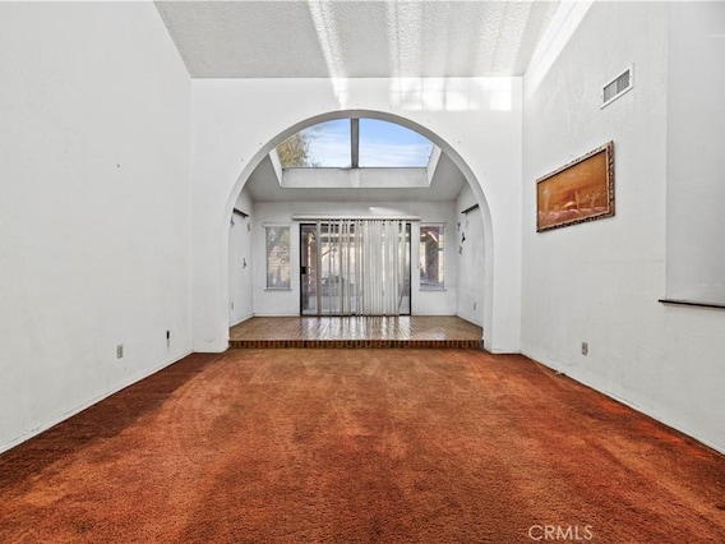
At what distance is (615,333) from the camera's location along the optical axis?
2.97 m

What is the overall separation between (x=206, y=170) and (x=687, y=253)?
454cm

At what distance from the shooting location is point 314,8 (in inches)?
150

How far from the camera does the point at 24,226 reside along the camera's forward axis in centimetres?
222

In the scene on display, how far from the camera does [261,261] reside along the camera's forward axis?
8028mm

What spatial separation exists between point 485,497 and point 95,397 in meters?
2.73

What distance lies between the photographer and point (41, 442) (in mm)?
2205

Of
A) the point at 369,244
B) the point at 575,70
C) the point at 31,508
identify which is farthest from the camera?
the point at 369,244

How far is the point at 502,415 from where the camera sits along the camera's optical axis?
8.76ft

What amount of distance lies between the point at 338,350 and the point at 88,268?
2763 millimetres

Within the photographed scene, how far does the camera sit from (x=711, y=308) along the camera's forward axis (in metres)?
2.21

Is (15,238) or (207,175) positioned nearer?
(15,238)

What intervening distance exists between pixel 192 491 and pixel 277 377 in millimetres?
1868

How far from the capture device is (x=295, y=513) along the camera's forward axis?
157 cm

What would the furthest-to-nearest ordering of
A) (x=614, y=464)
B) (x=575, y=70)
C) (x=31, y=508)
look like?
1. (x=575, y=70)
2. (x=614, y=464)
3. (x=31, y=508)

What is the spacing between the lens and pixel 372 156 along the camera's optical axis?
23.5 feet

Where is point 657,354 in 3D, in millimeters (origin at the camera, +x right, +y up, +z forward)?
(1881, -525, 2566)

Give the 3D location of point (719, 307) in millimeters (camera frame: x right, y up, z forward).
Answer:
(1907, -188, 2158)

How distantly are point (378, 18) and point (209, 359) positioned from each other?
3.90 metres

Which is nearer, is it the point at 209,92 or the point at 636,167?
the point at 636,167

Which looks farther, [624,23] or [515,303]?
[515,303]

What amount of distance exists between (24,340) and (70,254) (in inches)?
25.0

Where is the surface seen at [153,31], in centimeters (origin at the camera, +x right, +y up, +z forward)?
(-197, 227, 374)
